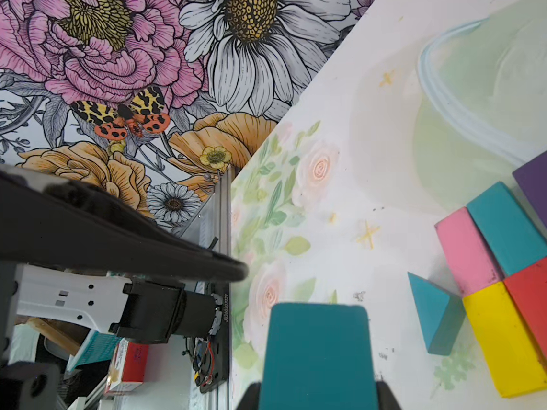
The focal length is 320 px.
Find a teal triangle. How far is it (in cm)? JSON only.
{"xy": [437, 314], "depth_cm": 22.8}
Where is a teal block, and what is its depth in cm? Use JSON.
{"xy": [315, 349], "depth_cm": 8.7}
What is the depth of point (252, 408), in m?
0.08
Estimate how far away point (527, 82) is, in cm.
25.7
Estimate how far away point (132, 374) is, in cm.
67.8
